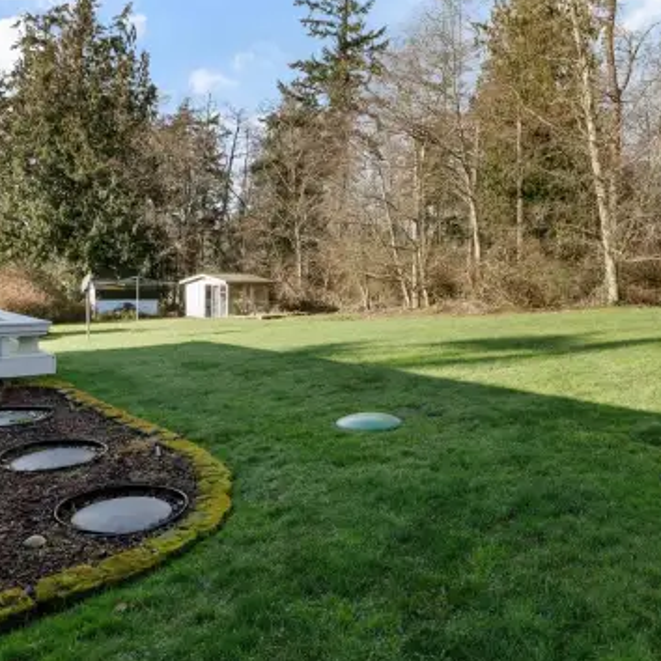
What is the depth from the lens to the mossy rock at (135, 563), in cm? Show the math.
Opposite edges: (103, 577), (165, 556)
True span parallel to the image plane ≈ 30.2 cm
Apparent span = √((165 - 103)² + (577 - 556)²) = 65 px
Focal length ≈ 600 px
Distance from the camera = focal length · true span / apparent span = 600 · 30.2 / 65 = 278.8 cm
